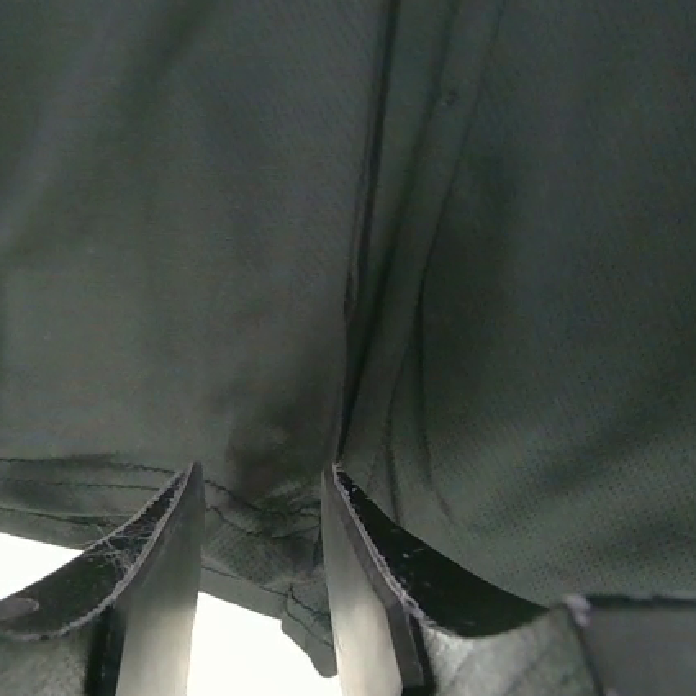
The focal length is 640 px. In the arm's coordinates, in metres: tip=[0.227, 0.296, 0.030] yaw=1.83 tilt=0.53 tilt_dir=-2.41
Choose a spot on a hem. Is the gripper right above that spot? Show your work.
Hem: at (264, 516)
Spot straight below the gripper: (275, 455)
Offset right in the picture ≈ -0.003 m
Offset up in the picture ≈ -0.019 m
Picture right, in the arm's axes = (cos(yaw), sin(yaw)) = (cos(1.83), sin(1.83)) = (-0.256, 0.967)
Picture up, in the arm's axes = (-sin(yaw), cos(yaw)) = (-0.967, -0.256)
Move = offset right * picture right + offset up * picture up = -0.003 * (-0.256, 0.967) + (-0.019) * (-0.967, -0.256) = (0.019, 0.002) m
New position = tip + move = (0.227, 0.296) + (0.019, 0.002) = (0.246, 0.298) m
Distance to move = sqrt(0.019^2 + 0.002^2) = 0.019 m
Lined up (within 0.02 m)? 0.019 < 0.02, so yes
